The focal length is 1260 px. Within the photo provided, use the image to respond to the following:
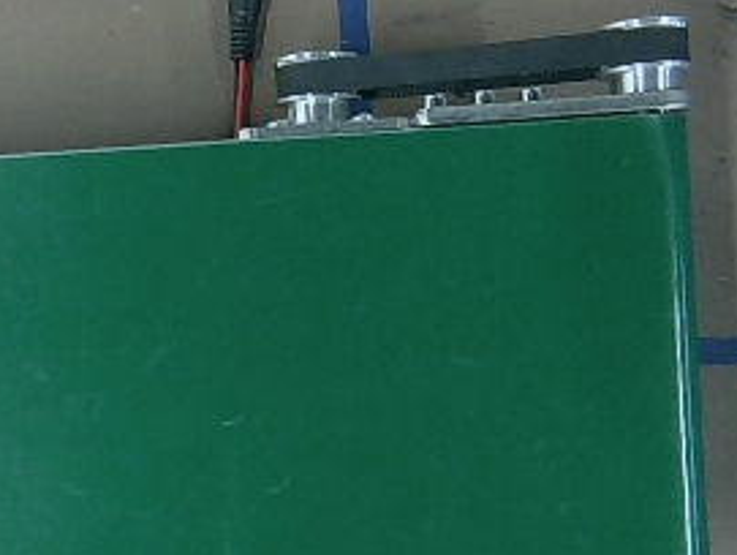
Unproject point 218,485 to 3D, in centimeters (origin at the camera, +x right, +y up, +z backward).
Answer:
(-4.4, -6.1, -36.6)

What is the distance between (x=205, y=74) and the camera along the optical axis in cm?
42.9

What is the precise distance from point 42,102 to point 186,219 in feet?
0.303

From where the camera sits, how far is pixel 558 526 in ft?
1.225

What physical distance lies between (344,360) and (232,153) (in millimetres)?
69

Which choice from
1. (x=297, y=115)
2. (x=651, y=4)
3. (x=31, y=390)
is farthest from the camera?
(x=651, y=4)

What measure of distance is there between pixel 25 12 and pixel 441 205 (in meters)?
0.162

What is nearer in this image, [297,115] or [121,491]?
[121,491]

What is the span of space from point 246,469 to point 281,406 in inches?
0.83

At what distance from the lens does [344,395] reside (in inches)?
14.53

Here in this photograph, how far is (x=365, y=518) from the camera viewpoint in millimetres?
369

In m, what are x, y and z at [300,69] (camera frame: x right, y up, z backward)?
(-0.021, 0.064, -0.389)

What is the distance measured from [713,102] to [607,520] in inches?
6.21

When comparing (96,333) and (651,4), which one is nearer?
(96,333)

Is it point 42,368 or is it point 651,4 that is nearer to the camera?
point 42,368

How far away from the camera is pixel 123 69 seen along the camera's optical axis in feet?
1.399

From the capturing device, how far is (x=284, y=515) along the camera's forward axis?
36.7 cm

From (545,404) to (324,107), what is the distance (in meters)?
0.112

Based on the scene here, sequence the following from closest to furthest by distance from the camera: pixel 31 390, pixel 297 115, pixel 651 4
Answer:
pixel 31 390, pixel 297 115, pixel 651 4

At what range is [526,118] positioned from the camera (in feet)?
1.226

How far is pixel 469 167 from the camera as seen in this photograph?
1.220 feet

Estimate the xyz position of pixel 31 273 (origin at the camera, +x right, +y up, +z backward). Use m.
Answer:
(-0.098, 0.001, -0.361)

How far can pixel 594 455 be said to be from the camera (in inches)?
14.77
